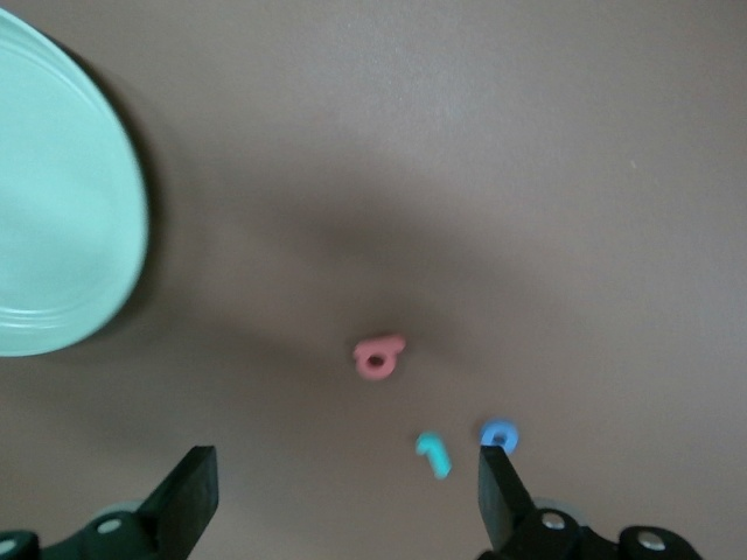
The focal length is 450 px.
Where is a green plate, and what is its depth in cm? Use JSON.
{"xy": [74, 204], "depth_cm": 26.8}
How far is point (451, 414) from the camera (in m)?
0.31
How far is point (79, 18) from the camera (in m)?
0.24
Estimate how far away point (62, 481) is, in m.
0.34
